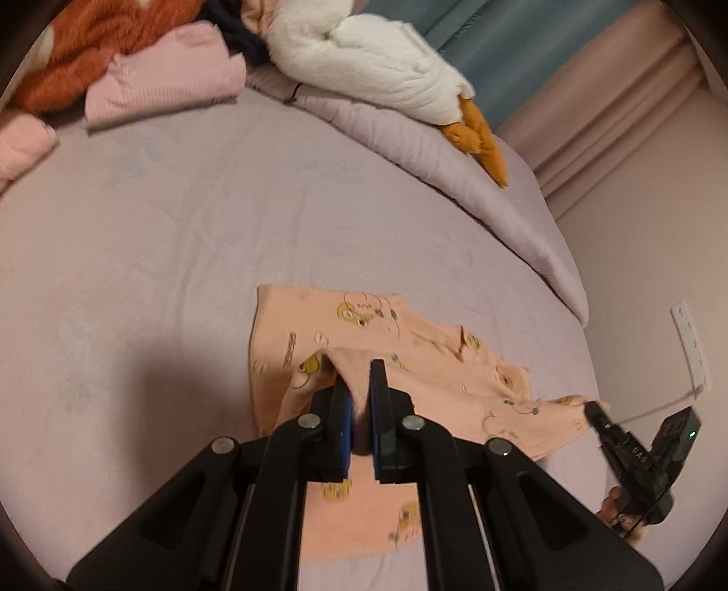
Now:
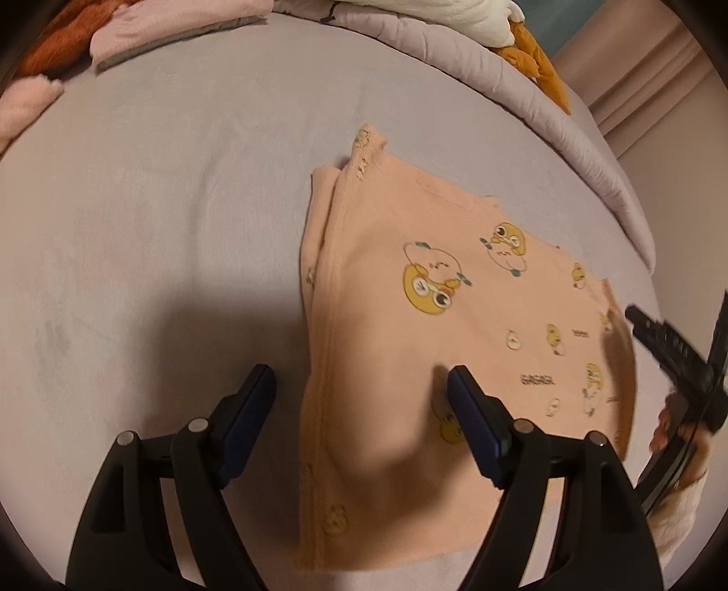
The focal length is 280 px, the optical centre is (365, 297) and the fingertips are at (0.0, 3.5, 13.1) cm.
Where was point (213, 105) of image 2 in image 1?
[188, 209]
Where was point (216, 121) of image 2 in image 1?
[190, 228]
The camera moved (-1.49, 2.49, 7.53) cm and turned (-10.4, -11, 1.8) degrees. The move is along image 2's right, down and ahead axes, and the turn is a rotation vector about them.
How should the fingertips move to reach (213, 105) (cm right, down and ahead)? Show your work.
Same point in image 1: (188, 209)
Lens distortion: too large to triangulate
Depth by eye ≈ 14.9 cm
Right of the camera ≈ -11.3 cm
Down from the camera ≈ -14.4 cm
From the fingertips = (right, down, depth) - fingertips = (-11.3, -14.4, 14.9) - (0.0, 3.5, 13.1) = (-11.3, -17.9, 1.8) cm
Between the fingers? no
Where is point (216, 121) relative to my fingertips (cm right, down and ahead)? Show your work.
Same point in image 1: (190, 228)
Lens distortion: too large to triangulate
Depth by eye ≈ 14.4 cm
Right of the camera ≈ -10.2 cm
Down from the camera ≈ -12.2 cm
From the fingertips = (right, down, depth) - fingertips = (-10.2, -12.2, 14.4) - (0.0, 3.5, 13.1) = (-10.2, -15.7, 1.3) cm
Between the fingers? no
